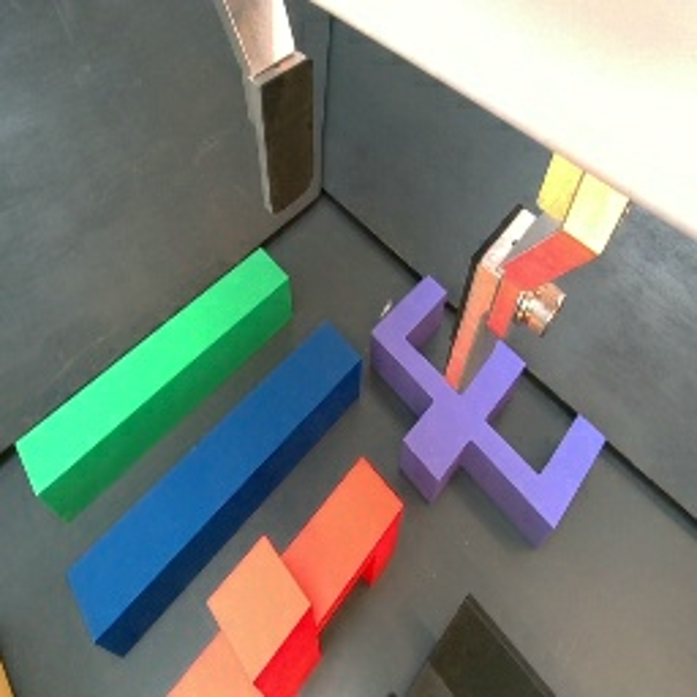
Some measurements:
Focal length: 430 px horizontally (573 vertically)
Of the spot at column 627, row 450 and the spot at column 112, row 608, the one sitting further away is the spot at column 627, row 450.
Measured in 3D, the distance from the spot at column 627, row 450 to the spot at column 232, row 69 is 39.3 cm.
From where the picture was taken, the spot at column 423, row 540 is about 27.9 cm away.
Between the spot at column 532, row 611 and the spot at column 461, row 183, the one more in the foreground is the spot at column 532, row 611.
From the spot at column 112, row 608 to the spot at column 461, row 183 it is 33.6 cm.
